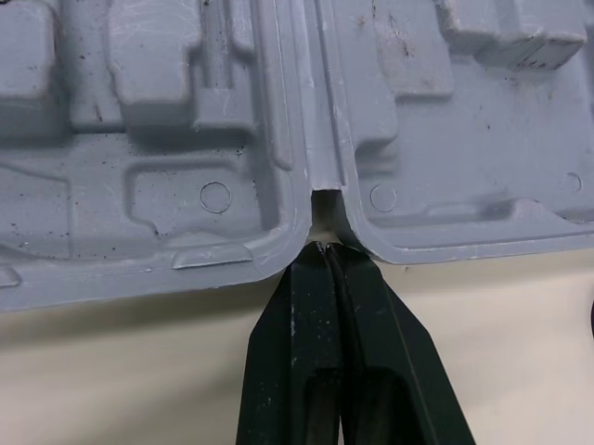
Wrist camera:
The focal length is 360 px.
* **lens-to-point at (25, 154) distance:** 8.4cm
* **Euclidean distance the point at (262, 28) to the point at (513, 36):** 8.5cm
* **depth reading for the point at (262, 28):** 8.5cm
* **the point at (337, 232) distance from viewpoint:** 9.6cm
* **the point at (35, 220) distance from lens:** 8.3cm
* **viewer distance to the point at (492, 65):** 12.4cm
